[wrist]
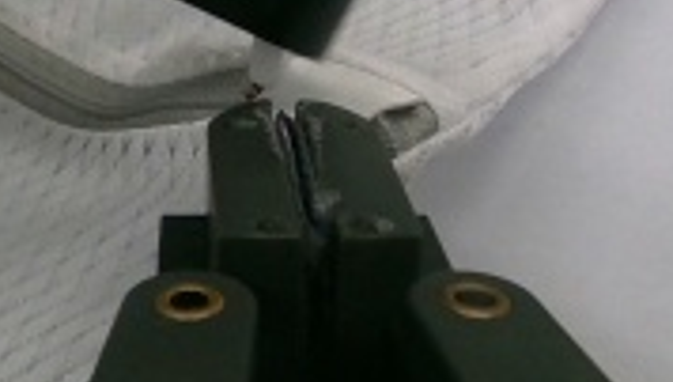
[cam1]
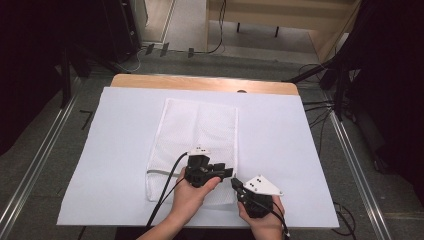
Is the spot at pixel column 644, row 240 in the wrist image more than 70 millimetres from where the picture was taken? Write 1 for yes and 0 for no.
1
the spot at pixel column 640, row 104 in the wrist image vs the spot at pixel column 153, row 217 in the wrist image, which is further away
The spot at pixel column 640, row 104 in the wrist image.
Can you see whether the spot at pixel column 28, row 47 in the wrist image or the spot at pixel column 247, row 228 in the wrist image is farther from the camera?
The spot at pixel column 28, row 47 in the wrist image.
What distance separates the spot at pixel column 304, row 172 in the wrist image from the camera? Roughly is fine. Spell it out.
Ninety-five millimetres.
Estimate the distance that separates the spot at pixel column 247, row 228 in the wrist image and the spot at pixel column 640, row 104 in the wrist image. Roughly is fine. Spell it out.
One hundred thirty millimetres.
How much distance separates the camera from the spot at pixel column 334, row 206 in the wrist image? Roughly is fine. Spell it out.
Eighty-four millimetres.
